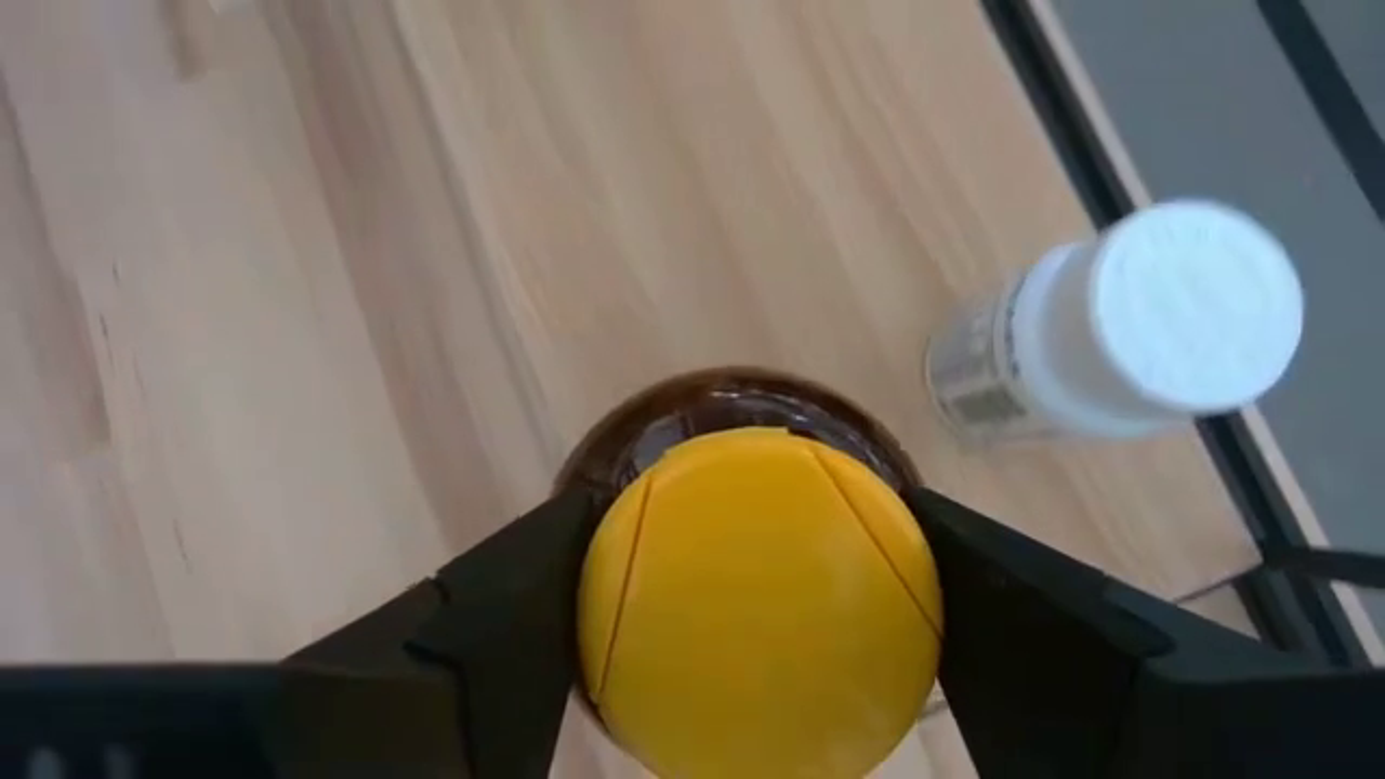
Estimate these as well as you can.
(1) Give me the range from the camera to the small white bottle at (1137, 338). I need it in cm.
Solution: ~13.8 cm.
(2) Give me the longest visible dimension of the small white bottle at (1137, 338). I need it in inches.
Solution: ~3.8 in.
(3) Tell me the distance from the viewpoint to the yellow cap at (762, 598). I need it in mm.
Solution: ~81 mm.
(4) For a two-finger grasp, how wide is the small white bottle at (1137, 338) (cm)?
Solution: ~4.5 cm.
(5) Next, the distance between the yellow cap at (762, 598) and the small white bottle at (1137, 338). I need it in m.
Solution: ~0.105 m.
